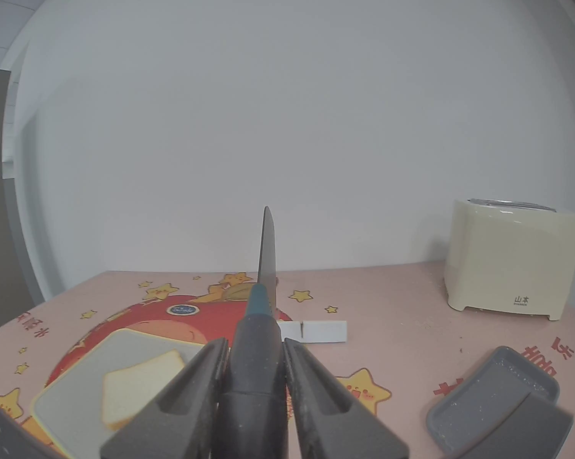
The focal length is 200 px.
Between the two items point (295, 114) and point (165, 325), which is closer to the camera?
point (165, 325)

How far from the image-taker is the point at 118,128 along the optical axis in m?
0.406

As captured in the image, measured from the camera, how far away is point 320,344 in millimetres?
224

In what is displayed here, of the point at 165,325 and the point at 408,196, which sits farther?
the point at 408,196

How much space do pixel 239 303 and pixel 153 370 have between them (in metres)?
0.186

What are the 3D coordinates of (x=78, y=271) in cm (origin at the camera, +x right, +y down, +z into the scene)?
(-83.8, 16.2, 52.0)

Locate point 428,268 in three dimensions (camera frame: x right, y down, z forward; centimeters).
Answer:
(32.0, 8.2, 39.9)

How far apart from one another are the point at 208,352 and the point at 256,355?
0.066 ft

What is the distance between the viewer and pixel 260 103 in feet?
1.283

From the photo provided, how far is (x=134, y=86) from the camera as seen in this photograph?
38.0 centimetres

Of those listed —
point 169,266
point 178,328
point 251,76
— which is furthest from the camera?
point 169,266

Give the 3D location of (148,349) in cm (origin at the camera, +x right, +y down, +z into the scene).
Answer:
(-18.4, 16.4, 19.9)

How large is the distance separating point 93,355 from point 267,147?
1.606ft

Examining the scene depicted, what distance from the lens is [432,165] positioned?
0.394 metres

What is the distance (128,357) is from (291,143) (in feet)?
1.551

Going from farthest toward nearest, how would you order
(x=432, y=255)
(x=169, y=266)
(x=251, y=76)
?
(x=169, y=266) > (x=432, y=255) > (x=251, y=76)

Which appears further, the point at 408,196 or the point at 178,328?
the point at 408,196

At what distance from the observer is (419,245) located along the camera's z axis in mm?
429

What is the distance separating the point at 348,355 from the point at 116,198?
2.197ft

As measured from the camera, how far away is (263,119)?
1.305 feet

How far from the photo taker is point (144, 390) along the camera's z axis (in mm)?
132

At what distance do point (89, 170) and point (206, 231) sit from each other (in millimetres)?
480

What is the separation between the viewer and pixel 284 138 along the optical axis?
40.4 centimetres
